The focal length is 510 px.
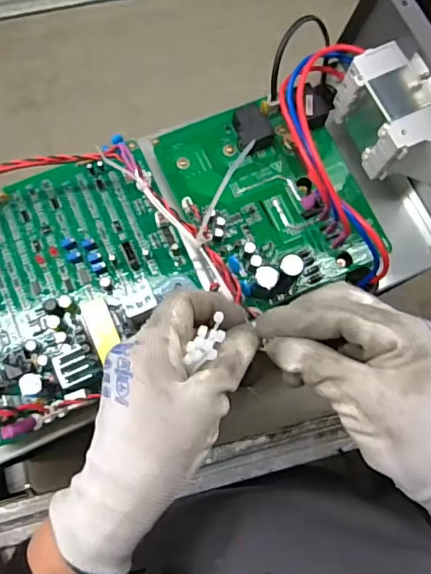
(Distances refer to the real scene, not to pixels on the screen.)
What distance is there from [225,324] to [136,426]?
7.7 cm

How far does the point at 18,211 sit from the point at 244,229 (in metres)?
0.174

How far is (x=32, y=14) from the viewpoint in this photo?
2.180 feet

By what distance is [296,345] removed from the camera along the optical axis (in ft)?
0.907

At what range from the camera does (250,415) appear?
0.564 m

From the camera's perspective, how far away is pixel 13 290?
37.2 cm

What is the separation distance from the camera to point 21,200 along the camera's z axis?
0.386 meters

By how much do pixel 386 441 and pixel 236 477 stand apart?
32.3 cm

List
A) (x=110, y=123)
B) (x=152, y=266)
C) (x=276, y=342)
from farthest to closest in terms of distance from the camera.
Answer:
1. (x=110, y=123)
2. (x=152, y=266)
3. (x=276, y=342)

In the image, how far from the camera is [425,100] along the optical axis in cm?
35.4

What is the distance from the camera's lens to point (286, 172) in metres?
0.405

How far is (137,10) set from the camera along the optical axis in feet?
2.214

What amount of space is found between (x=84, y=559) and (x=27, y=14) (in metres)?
0.672

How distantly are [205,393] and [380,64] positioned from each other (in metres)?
0.259

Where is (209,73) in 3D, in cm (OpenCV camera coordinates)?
(-0.9, -29.2, 67.5)

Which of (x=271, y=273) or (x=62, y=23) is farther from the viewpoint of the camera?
(x=62, y=23)

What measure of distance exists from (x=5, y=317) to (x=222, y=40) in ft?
1.676

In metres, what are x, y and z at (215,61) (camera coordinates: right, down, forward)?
(-0.001, -0.312, 0.682)

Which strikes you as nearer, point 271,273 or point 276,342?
point 276,342

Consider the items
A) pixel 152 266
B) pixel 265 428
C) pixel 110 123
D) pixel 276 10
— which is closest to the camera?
pixel 152 266

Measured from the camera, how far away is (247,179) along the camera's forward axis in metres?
0.403

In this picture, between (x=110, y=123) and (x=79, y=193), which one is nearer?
(x=79, y=193)

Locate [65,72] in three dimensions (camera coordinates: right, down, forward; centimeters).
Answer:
(-19.4, -28.0, 64.2)
